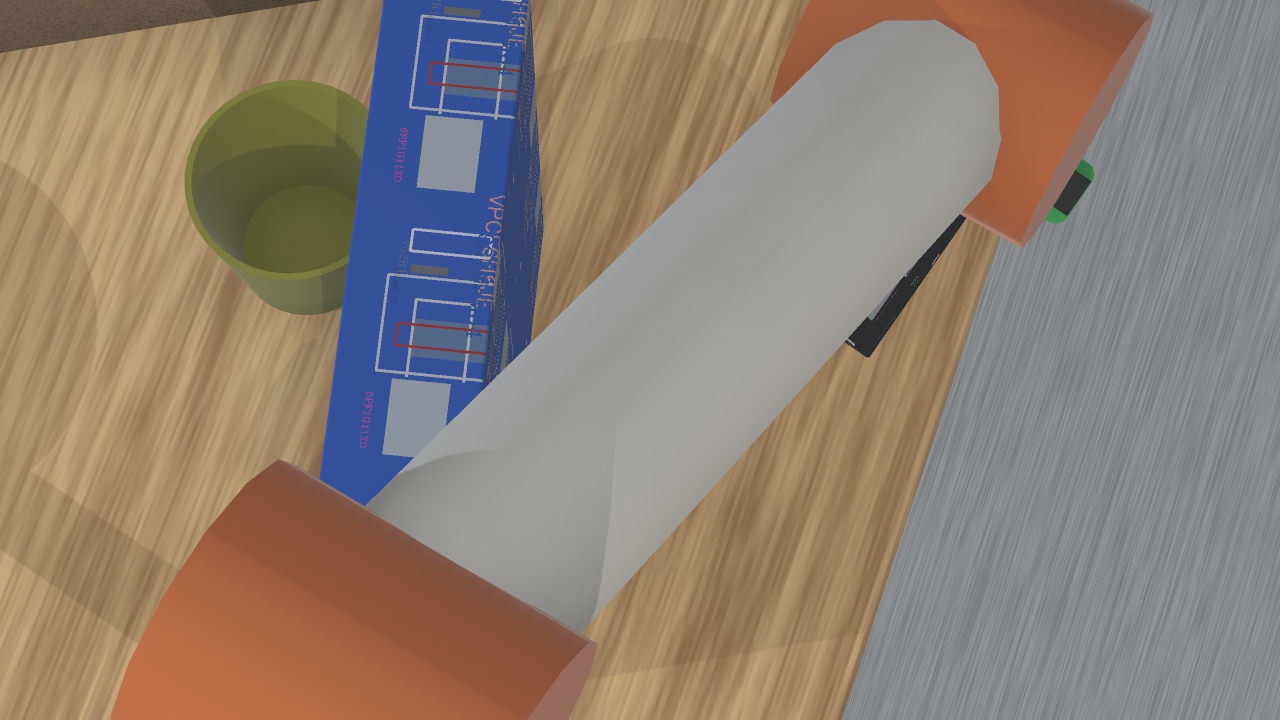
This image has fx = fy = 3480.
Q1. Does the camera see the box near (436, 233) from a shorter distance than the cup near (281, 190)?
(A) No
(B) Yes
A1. (B) Yes

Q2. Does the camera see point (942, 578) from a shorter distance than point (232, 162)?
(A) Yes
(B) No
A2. (B) No

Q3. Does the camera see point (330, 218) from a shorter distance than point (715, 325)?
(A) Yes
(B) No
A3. (B) No

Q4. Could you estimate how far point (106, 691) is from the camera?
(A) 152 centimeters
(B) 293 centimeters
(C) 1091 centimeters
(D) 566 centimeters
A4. (A) 152 centimeters

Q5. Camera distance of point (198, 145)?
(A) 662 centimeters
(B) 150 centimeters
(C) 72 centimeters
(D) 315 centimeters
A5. (B) 150 centimeters

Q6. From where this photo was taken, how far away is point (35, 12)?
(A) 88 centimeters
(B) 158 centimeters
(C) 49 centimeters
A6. (B) 158 centimeters

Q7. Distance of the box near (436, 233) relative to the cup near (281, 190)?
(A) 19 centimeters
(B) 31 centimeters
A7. (B) 31 centimeters

